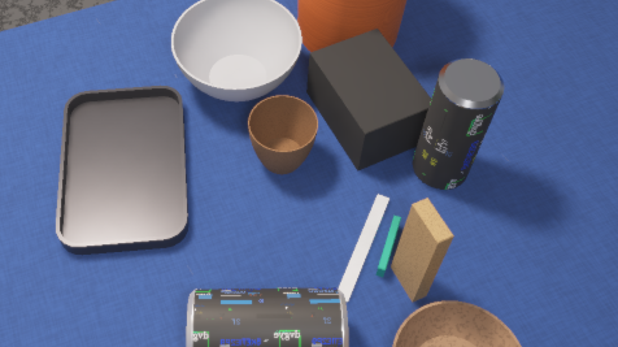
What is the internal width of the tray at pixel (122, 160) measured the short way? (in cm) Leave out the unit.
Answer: 11.0
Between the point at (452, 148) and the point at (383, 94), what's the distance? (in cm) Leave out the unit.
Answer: 8.5
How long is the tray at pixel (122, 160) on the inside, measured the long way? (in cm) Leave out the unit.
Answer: 16.7
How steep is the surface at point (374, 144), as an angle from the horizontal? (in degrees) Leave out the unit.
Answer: 90
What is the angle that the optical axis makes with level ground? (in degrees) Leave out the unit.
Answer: 58
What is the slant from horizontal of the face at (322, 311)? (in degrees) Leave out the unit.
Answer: 5
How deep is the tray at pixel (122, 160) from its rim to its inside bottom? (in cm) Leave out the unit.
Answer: 1.3
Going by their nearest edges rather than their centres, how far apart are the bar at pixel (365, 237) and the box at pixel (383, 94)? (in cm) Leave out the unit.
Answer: 3.1
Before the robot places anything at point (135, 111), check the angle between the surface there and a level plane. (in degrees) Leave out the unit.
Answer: 0
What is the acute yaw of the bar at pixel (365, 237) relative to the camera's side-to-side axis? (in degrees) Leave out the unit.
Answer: 68
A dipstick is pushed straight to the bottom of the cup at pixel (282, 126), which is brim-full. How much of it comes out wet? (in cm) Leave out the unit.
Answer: 5.2
